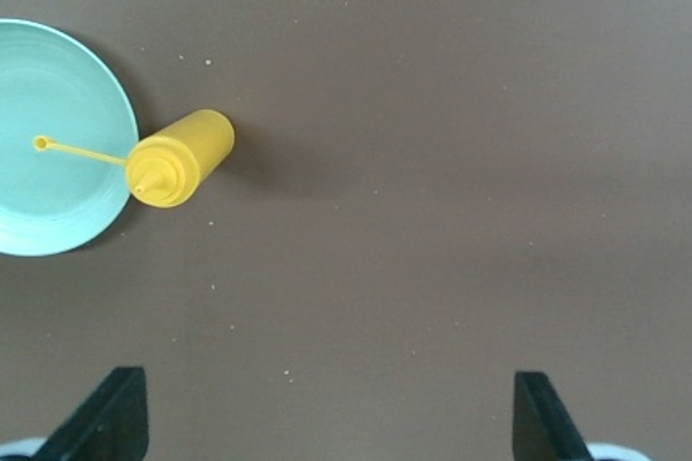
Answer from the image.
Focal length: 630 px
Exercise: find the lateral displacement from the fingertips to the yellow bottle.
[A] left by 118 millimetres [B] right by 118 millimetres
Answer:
[A]
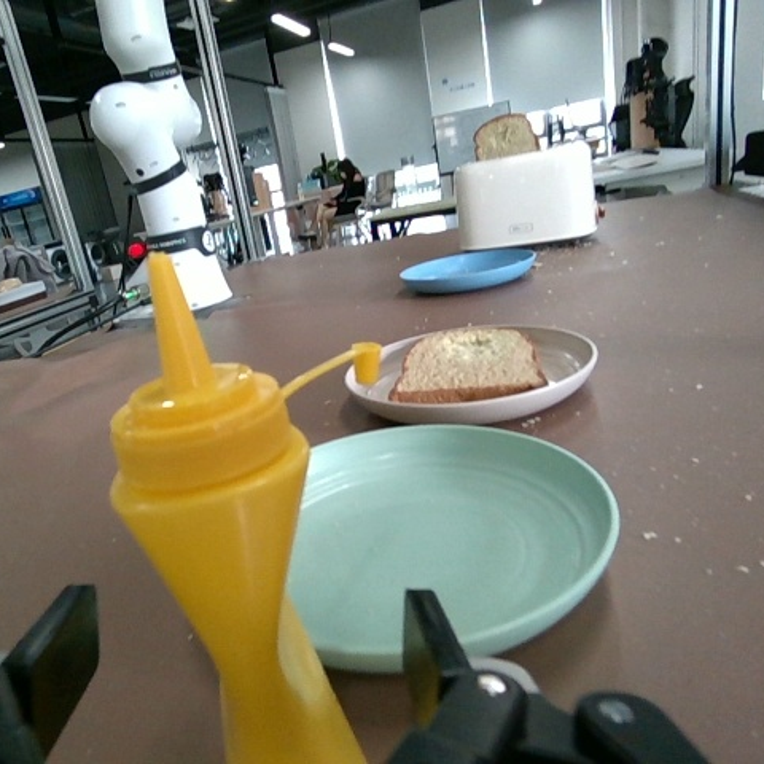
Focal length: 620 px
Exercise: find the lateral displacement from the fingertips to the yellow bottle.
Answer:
Left by 6 millimetres
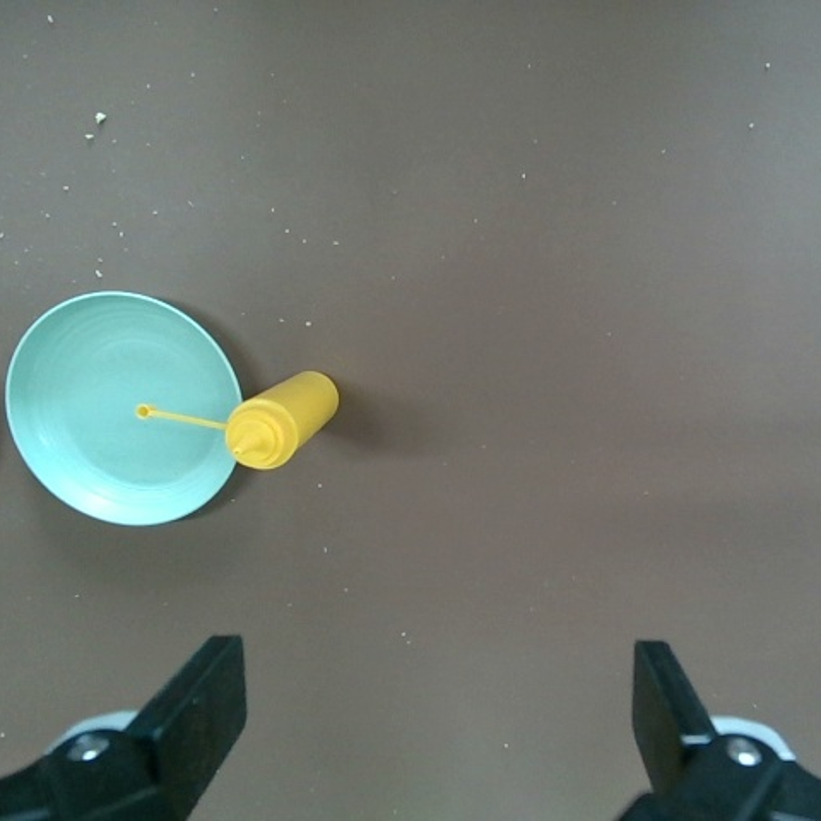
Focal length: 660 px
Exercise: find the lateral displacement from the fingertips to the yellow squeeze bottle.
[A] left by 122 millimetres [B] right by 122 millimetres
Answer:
[A]
